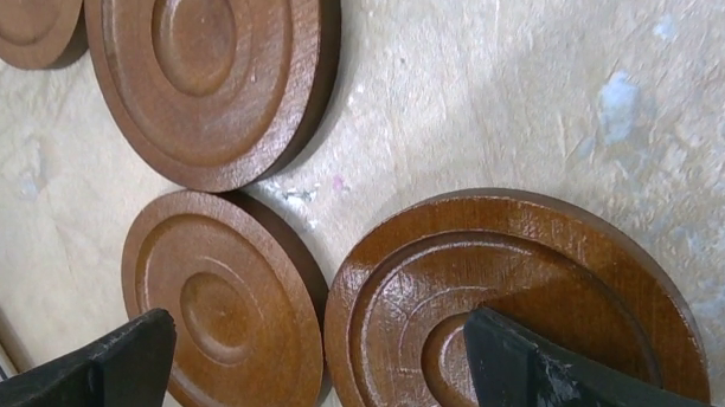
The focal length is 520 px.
**The smaller coaster seen at x=219, y=263 — how far ahead of the fingertips along the approach axis, in cm? Write numbers in words.**
Four centimetres.

**Is the smaller coaster seen at x=219, y=263 on the gripper's right or left side?**
Left.

